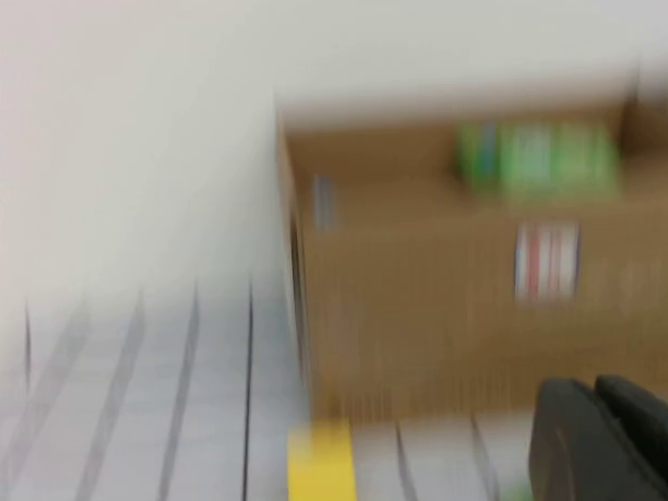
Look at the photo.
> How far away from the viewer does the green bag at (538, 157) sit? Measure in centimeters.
approximately 51.6 cm
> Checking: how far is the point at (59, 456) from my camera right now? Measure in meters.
approximately 0.421 m
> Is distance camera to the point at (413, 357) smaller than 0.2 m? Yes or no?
no
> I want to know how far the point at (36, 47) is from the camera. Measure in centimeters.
approximately 51.1 cm
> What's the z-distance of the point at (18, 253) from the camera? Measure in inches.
approximately 22.8 in
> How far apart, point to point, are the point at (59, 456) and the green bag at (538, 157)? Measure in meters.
approximately 0.402 m
